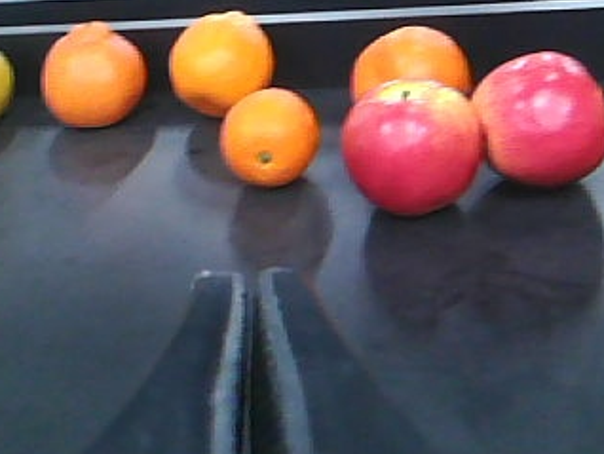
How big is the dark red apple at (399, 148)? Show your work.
True size ≈ 9.3 cm
Endpoints: (342, 148), (481, 148)
Apparent size = 481 - 342 = 139 px
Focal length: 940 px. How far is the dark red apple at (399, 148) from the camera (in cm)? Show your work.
Distance = focal length × true size / apparent size = 940 × 9.3 / 139 = 62.9 cm
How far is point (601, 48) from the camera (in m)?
0.812
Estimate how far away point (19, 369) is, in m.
0.566
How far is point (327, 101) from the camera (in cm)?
87.1
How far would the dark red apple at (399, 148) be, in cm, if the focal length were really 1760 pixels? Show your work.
Distance = focal length × true size / apparent size = 1760 × 9.3 / 139 = 117.8 cm
